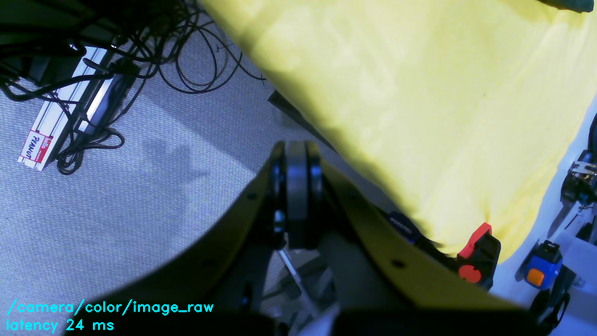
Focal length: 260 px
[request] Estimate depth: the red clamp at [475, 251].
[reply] Maybe 0.315 m.
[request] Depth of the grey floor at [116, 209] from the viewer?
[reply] 0.813 m or so.
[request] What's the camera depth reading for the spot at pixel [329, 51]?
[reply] 0.145 m, roughly.
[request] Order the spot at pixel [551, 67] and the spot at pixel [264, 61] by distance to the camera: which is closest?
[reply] Going with the spot at pixel [264, 61].
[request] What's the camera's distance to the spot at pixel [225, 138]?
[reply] Close to 0.887 m.
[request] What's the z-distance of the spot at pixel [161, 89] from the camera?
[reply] 0.750 m.
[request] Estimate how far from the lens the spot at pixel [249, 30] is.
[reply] Roughly 0.125 m.
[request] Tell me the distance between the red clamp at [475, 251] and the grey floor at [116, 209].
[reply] They're about 0.943 m apart.
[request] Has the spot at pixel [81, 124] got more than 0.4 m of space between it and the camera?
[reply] yes
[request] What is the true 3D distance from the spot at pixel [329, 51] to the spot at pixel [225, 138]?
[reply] About 0.790 m apart.
